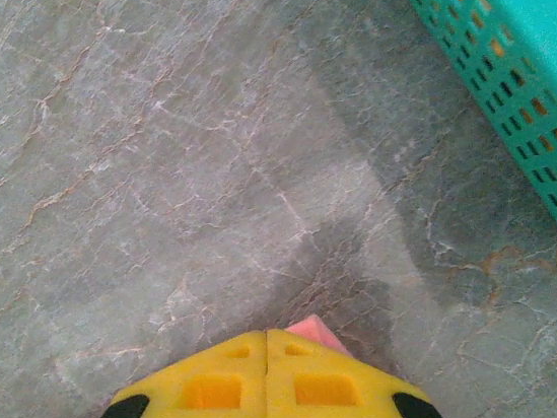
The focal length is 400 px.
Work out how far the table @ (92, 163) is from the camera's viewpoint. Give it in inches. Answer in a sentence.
Measured from the camera, the table @ (92, 163) is 7.8 in away.
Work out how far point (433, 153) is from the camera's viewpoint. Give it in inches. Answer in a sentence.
Measured from the camera, point (433, 153) is 7.0 in away.
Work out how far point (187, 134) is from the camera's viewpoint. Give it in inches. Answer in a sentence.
Measured from the camera, point (187, 134) is 7.6 in away.
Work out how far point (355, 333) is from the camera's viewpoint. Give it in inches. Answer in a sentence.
Measured from the camera, point (355, 333) is 6.9 in away.
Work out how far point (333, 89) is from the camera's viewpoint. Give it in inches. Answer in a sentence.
Measured from the camera, point (333, 89) is 7.3 in away.
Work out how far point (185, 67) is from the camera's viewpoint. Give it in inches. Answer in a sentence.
Measured from the camera, point (185, 67) is 7.7 in away.
